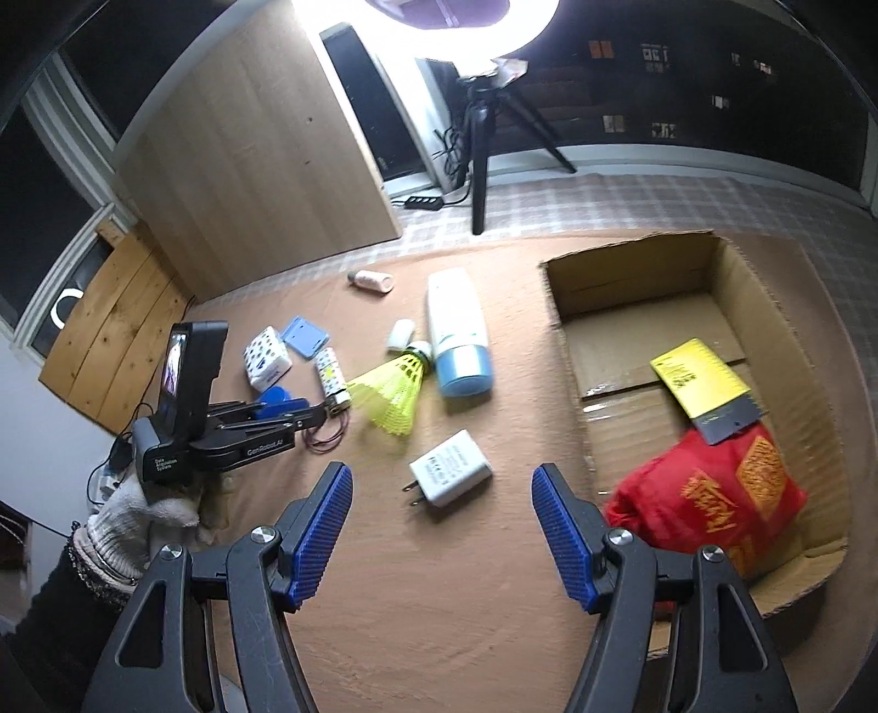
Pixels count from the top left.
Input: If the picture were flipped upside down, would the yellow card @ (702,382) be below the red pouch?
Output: yes
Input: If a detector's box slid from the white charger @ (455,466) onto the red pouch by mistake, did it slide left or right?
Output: right
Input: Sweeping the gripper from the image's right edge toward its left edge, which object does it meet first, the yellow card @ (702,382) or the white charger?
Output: the yellow card
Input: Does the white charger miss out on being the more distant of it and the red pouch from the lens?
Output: no
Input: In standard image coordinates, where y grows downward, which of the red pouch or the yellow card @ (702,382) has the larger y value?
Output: the red pouch
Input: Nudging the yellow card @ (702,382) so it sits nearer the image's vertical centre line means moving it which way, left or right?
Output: left
